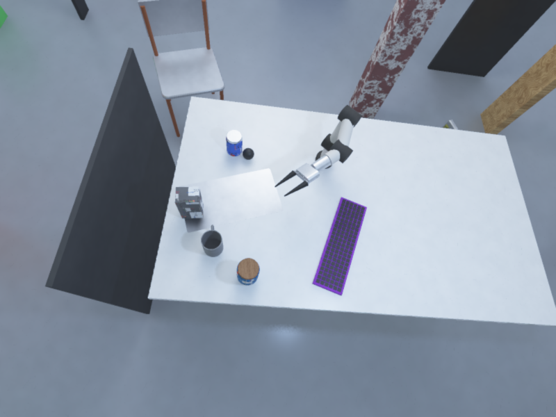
For this image, is the camera closer to the spot at pixel <137, 81> or not, when compared with the box at <189, 202>? Return a boolean.
=> false
For this image, is the camera closer to the keyboard at <340, 247> or not, when compared with the spot at pixel <349, 320>? Return a boolean.
=> true
For this image, is the camera closer to the jar at <247, 271> or not, when compared with the spot at pixel <427, 402>? Return a boolean.
=> true
For this image, is the camera closer to the spot at pixel <330, 126> or not, when compared with the mug at <212, 242>? Return a boolean.
=> false
